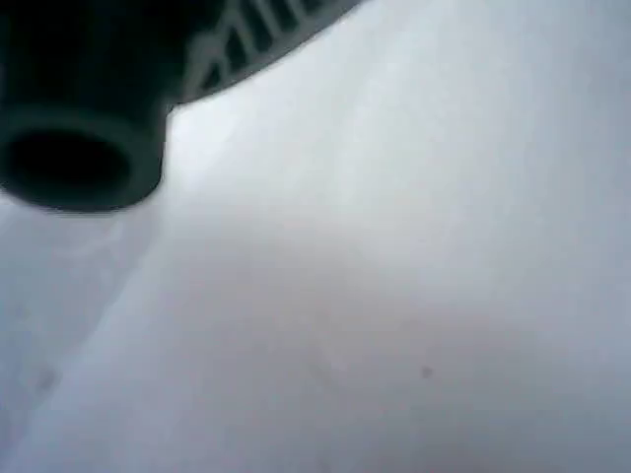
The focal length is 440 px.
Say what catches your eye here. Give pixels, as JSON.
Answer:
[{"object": "black sleeve", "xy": [74, 147]}]

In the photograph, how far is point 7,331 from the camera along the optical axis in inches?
6.28

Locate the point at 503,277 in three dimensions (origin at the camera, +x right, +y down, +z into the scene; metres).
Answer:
(0.065, 0.015, 0.163)

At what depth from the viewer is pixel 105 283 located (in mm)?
157

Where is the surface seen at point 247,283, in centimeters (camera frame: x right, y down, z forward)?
(-2.8, 1.7, 16.0)

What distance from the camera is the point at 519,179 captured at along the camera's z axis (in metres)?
0.155

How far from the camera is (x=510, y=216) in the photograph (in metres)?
0.158

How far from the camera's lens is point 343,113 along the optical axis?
147 millimetres

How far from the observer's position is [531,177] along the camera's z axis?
155 millimetres

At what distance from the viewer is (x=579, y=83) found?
0.485 feet

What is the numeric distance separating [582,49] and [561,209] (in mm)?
53

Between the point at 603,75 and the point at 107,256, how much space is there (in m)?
0.178

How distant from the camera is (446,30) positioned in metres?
0.142

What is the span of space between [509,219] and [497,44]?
0.191 feet

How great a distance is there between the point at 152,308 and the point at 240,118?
0.244 feet
